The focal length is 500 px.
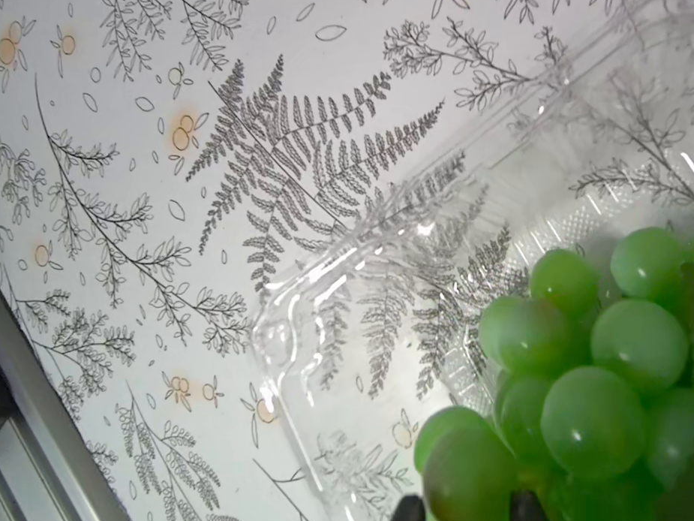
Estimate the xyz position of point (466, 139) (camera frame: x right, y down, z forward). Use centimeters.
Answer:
(3.9, -3.7, 15.7)

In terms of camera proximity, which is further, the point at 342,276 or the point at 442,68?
the point at 342,276

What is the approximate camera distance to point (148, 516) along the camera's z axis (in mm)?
234

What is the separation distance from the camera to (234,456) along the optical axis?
0.210 m

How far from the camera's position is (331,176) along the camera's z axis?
0.184 metres

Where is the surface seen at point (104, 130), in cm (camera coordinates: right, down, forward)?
(-10.0, -5.3, 24.3)

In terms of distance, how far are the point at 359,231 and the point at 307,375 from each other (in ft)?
0.173

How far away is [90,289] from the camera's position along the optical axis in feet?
0.819

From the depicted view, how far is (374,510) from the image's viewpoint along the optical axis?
0.179 meters

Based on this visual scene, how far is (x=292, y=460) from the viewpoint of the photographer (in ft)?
0.643

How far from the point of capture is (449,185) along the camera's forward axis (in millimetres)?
161

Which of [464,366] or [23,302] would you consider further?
[23,302]

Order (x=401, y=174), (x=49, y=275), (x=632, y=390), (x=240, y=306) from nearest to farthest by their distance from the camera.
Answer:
1. (x=632, y=390)
2. (x=401, y=174)
3. (x=240, y=306)
4. (x=49, y=275)

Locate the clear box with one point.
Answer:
[294, 326]

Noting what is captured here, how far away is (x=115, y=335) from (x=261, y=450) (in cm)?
8.4

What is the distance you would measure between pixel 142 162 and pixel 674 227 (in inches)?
8.09

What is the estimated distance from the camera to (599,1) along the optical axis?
13.4cm

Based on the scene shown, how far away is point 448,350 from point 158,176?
0.456 feet
